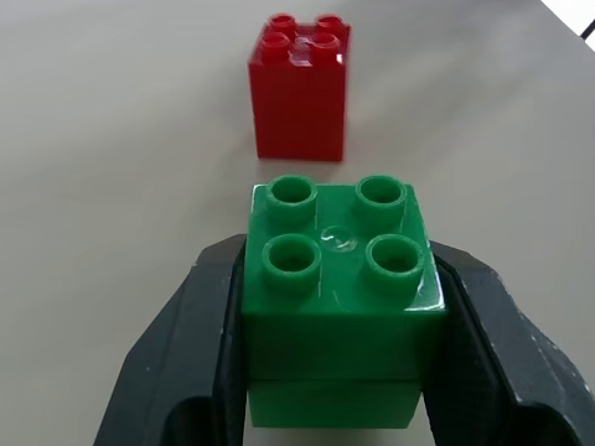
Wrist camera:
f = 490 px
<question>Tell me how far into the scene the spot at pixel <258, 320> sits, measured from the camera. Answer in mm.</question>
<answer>about 70 mm</answer>
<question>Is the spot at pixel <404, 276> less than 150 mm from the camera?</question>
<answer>yes</answer>
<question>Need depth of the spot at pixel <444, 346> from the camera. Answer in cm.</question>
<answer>about 7.3 cm</answer>
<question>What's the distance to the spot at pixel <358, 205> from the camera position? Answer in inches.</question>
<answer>about 3.2 in</answer>
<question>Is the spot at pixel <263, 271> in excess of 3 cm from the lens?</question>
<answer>yes</answer>
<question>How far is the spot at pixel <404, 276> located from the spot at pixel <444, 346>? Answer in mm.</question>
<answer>about 13 mm</answer>
